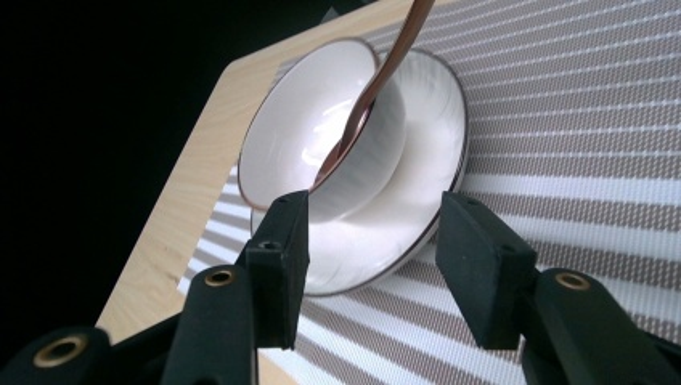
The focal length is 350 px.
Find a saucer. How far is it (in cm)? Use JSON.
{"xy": [362, 244], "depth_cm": 22.5}
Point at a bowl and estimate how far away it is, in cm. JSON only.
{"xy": [296, 127], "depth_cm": 24.9}
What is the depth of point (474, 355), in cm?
16.2
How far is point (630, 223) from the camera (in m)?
0.144
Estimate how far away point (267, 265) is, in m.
0.073
